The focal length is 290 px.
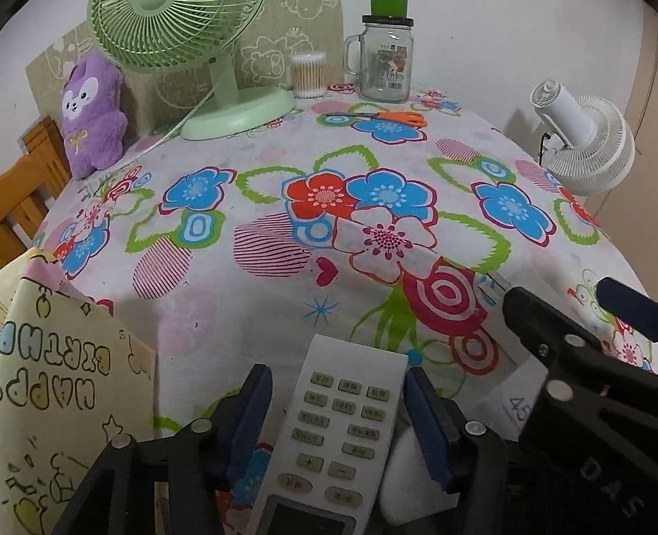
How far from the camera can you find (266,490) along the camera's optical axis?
0.08 meters

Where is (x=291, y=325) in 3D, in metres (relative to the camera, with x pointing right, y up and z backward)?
(-0.020, -0.031, -0.149)

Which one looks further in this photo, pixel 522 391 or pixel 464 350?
pixel 464 350

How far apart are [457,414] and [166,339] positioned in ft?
0.51

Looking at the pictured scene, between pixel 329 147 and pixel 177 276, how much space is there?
189 mm

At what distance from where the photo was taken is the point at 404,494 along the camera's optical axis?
0.260 feet

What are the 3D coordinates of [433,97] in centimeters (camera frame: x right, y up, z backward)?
(17.4, 29.6, -40.4)

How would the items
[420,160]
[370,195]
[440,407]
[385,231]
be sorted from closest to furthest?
1. [440,407]
2. [385,231]
3. [370,195]
4. [420,160]

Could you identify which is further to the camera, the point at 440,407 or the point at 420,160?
the point at 420,160

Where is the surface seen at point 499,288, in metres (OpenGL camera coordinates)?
(0.106, -0.011, -0.156)

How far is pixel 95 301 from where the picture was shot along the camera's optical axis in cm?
16.8

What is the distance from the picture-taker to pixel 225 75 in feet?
1.02

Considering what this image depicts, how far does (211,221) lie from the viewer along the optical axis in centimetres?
20.9

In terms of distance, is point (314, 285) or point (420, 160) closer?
point (314, 285)

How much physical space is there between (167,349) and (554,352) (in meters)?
0.18

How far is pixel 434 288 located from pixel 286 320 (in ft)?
0.28

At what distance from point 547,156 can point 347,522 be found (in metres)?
0.73

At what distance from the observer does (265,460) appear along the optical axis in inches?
4.12

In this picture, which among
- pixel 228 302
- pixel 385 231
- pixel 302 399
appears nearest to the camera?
pixel 302 399

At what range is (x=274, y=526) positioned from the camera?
0.229 feet

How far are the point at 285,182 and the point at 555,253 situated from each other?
0.23 metres

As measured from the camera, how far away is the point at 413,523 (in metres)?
0.07

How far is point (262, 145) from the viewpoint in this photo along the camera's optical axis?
0.29 m
